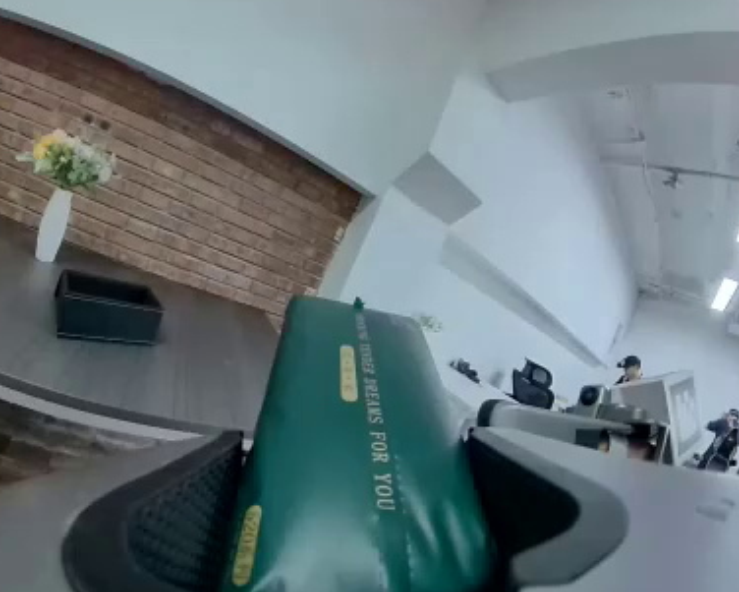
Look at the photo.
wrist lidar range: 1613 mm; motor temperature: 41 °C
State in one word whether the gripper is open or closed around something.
Closed
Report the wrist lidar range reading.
1613 mm
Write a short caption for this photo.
Green packet in a robot gripper, tilted indoor view
In this picture, how far from the camera is the box at <107, 309>? Tell me briefly.
431 mm.
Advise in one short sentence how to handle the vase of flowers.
Grip the vase gently around its body and keep it upright so it doesn't tip over.
